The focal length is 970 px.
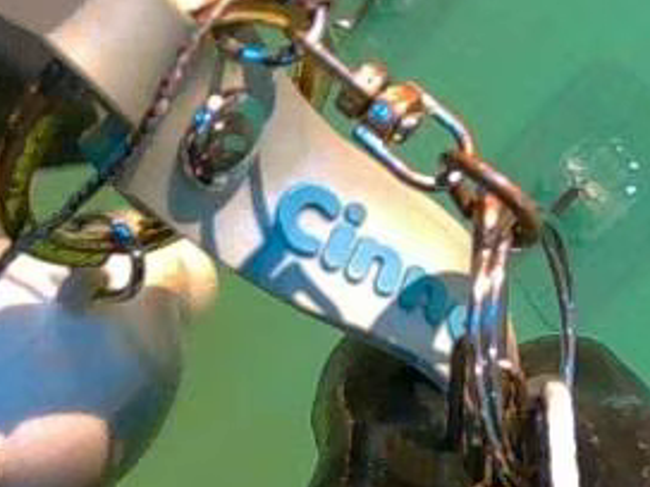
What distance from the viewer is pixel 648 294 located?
0.710 feet

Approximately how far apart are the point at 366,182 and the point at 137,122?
0.065 feet

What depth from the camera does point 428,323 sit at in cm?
8.2

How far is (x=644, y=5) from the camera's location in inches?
9.45

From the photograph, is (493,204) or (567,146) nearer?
(493,204)

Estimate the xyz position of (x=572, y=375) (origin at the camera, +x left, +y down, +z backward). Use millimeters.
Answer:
(-21, 11, -78)

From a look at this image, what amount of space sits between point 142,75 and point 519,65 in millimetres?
201

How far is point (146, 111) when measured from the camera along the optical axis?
77 millimetres

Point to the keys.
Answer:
(335,211)

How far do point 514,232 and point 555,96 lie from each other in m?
0.176

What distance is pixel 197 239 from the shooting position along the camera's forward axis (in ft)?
0.270

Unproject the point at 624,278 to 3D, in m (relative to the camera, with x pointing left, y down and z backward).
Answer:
(-0.071, 0.008, -0.222)

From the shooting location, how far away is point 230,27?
0.259 feet

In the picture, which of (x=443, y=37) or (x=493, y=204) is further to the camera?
(x=443, y=37)

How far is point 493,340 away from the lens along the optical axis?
7.8cm

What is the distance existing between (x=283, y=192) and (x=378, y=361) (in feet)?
0.058

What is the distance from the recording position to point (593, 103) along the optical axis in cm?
24.2
